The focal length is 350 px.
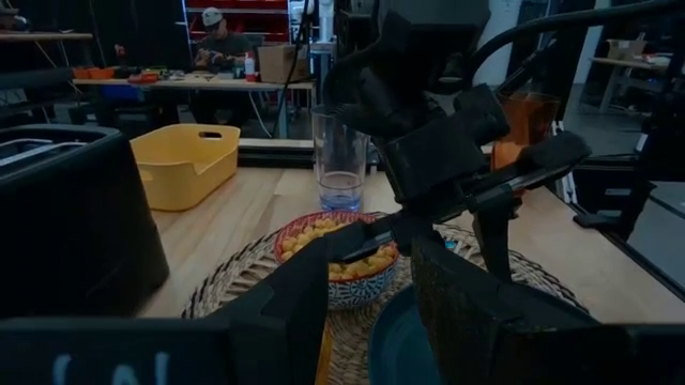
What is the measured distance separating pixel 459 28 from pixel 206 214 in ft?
1.386

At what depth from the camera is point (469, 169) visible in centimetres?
20.0

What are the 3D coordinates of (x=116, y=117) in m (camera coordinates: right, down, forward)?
(-1.712, -0.588, 2.572)

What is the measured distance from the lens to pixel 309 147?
71.9 cm

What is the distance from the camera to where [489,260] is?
22.2cm

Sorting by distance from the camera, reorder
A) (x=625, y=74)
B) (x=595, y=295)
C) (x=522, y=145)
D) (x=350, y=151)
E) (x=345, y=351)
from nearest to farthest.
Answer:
(x=345, y=351), (x=595, y=295), (x=350, y=151), (x=522, y=145), (x=625, y=74)

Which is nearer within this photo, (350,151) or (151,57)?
(350,151)

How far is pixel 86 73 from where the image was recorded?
2.669 metres

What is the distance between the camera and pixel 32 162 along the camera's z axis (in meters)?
0.249

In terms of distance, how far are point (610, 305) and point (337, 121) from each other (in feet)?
1.165

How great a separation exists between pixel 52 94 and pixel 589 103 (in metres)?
6.117

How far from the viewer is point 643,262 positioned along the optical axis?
1.350 feet

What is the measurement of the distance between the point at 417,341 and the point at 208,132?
20.71 inches

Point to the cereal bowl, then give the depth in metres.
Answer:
(361, 282), 0.279 metres

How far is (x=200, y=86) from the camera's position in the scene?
2.542m

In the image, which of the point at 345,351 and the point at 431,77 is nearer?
the point at 431,77

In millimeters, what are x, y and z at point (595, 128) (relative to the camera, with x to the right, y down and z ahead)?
(2725, -725, 3726)

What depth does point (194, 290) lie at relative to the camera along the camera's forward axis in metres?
0.353
